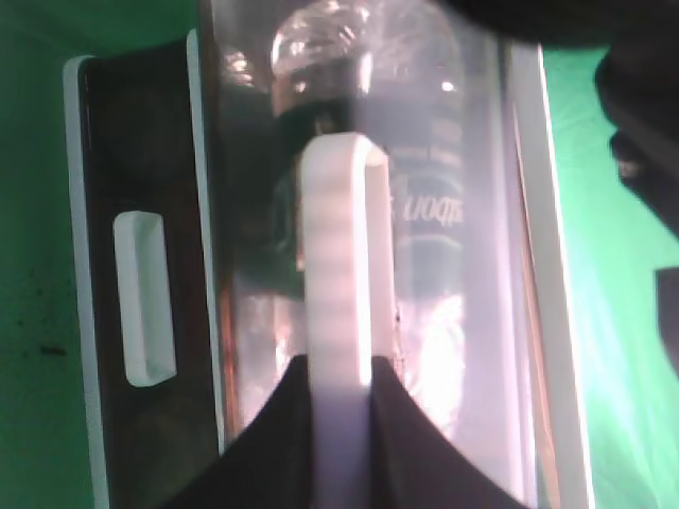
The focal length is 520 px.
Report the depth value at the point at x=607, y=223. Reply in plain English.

That's 41.8 centimeters.

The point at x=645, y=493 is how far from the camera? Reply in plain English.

About 38.4 centimeters.

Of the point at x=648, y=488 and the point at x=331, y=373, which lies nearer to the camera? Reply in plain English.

The point at x=331, y=373.

